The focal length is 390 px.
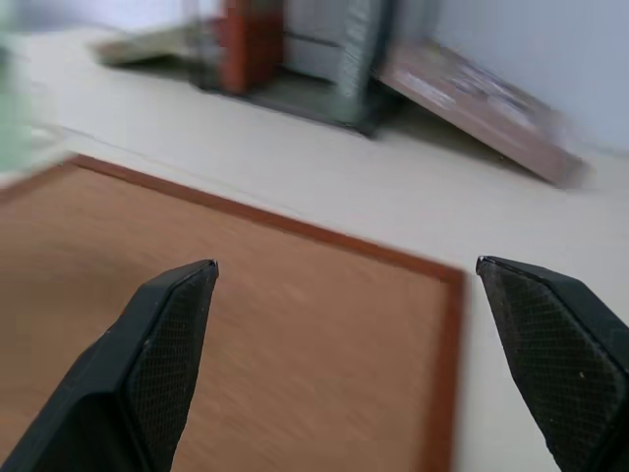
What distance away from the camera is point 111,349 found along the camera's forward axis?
6.1 centimetres

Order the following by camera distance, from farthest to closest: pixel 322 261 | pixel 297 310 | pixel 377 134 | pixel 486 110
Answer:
pixel 377 134
pixel 486 110
pixel 322 261
pixel 297 310

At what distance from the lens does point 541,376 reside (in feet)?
0.246

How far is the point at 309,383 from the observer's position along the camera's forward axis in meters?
0.213

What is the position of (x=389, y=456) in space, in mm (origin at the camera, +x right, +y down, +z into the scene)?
(39, 106, 184)

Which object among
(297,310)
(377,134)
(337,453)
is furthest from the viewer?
(377,134)

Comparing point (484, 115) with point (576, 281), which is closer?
point (576, 281)

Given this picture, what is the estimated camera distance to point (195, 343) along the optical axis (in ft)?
0.278

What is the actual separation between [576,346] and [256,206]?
324 millimetres

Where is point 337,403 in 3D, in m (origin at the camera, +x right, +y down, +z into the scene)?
(0.015, 0.090, 0.205)

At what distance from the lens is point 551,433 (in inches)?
2.82

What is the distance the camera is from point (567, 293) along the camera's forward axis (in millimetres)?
72

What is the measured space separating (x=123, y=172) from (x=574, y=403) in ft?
1.353

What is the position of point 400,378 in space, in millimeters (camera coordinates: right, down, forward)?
(53, 82, 220)

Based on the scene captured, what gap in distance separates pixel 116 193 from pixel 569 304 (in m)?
0.374

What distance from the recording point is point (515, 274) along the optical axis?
3.35 inches

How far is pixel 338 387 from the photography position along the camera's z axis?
0.213m

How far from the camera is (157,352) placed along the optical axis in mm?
65

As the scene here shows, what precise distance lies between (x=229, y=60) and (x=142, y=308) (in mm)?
566

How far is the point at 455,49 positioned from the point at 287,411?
0.616 meters

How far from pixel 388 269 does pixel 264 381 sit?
0.132 meters

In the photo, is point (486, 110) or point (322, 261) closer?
point (322, 261)

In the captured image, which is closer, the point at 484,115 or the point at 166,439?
the point at 166,439
